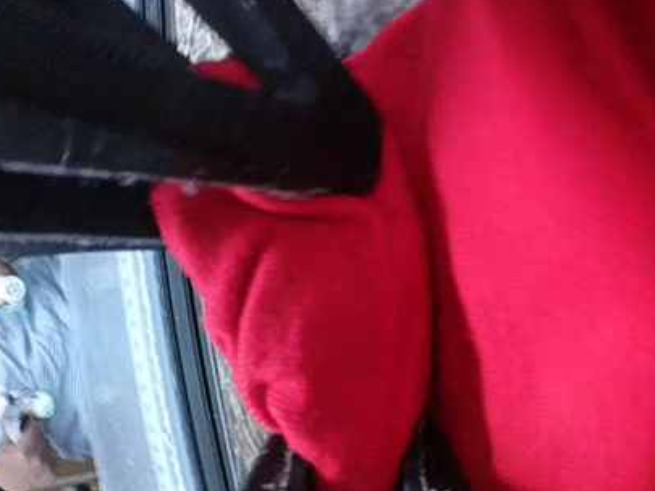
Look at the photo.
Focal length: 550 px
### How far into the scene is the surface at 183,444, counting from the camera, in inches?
I'd say 8.9 inches.

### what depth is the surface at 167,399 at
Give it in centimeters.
22.8 centimeters or so.

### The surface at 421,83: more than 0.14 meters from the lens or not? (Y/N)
N.

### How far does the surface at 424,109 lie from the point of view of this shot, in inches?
It's about 3.0 inches away.

